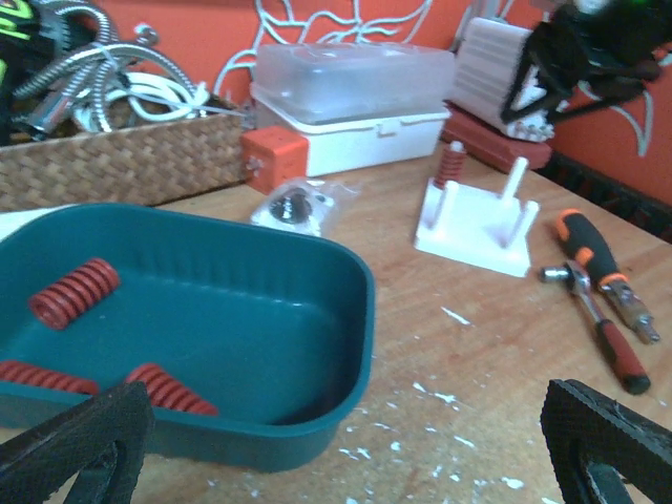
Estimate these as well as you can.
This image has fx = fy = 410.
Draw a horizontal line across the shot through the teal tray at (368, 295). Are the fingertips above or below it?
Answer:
below
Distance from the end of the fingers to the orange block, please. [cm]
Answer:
approx. 38.9 cm
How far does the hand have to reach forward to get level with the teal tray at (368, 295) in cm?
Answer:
approx. 16.1 cm
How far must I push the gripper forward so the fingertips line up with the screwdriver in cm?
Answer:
approx. 33.3 cm
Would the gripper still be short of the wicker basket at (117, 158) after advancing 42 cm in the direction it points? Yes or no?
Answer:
no
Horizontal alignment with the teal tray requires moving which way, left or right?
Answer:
right
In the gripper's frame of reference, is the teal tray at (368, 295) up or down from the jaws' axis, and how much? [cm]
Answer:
6.8 cm down
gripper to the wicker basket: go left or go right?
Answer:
left
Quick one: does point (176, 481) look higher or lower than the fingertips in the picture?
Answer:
lower
